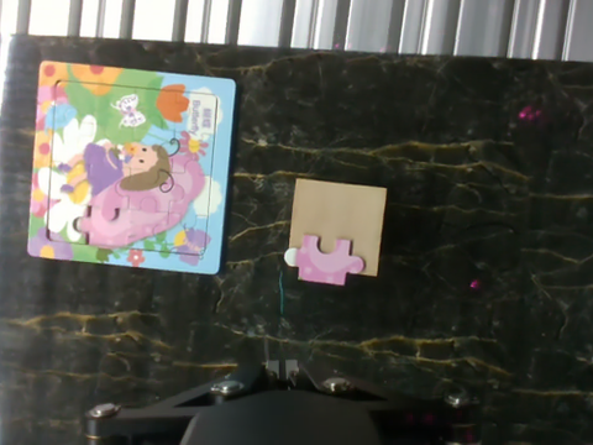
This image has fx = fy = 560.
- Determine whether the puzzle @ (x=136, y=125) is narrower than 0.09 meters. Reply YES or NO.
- NO.
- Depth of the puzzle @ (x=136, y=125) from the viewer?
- Its depth is about 42.0 centimeters.
